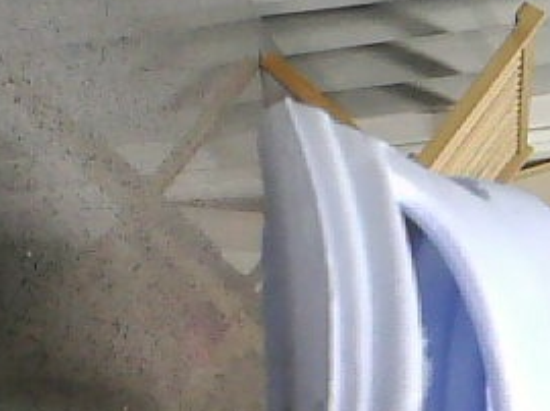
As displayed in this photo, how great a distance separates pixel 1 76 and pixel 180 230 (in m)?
0.251

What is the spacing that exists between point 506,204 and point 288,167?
0.048 meters

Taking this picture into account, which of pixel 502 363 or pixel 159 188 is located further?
pixel 159 188

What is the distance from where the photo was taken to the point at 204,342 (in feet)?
2.316

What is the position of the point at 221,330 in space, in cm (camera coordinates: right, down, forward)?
(-4.0, 9.3, 75.1)

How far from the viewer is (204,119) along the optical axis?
0.764m

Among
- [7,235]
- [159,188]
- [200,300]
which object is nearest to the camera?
[7,235]

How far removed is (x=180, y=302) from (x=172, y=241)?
0.040m

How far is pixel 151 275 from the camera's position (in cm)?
60.9

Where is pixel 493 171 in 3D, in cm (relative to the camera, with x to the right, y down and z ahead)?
(28.6, -4.4, 129.6)

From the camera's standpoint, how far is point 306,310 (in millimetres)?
100

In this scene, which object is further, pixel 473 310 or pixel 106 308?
pixel 106 308

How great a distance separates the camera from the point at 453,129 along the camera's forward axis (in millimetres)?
941

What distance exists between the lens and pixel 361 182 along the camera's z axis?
4.40 inches

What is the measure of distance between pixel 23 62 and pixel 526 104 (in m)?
0.834

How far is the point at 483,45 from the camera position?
1150 millimetres

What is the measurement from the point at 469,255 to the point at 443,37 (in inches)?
40.54

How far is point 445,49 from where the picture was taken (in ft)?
3.799

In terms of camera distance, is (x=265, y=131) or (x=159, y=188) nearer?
(x=265, y=131)

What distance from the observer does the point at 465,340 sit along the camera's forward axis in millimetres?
136

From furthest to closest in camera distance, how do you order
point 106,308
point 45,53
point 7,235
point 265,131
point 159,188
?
1. point 159,188
2. point 106,308
3. point 45,53
4. point 7,235
5. point 265,131

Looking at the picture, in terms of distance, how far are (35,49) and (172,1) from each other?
24.5cm

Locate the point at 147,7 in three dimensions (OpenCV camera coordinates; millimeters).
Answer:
(-81, -127, 651)
